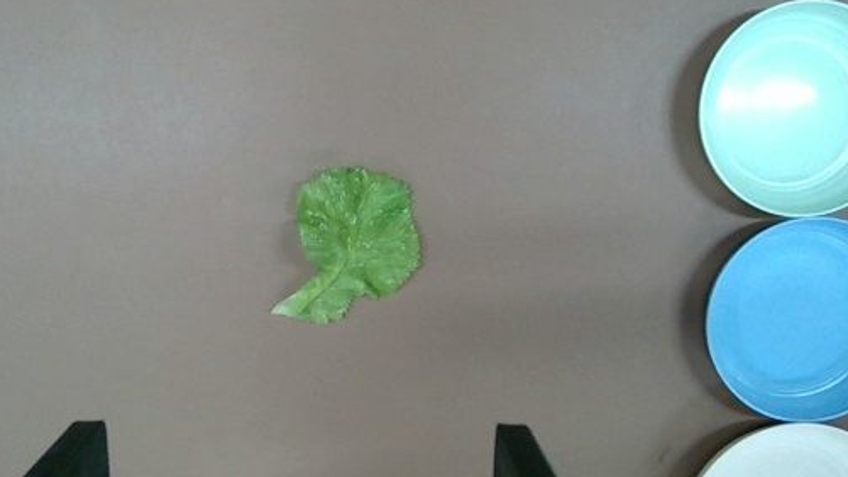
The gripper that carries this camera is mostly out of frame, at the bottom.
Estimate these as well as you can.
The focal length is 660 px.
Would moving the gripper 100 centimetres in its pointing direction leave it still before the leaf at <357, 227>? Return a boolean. false
